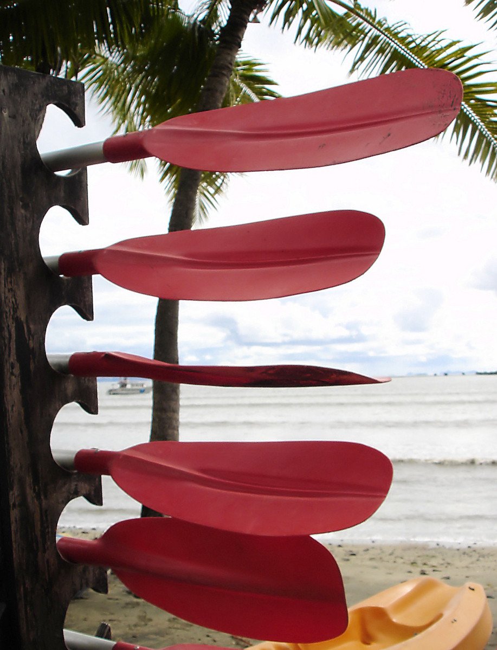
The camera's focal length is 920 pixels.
the kayak paddle @ (291, 127) camera distance:
1.37 meters
the spot at pixel (315, 147) camera range:
1.37 meters
the spot at pixel (241, 285) depth (from camera):
1.37 meters
the spot at pixel (234, 283) depth:
1.38 meters
the spot at pixel (159, 373) camera distance:
1.36 meters
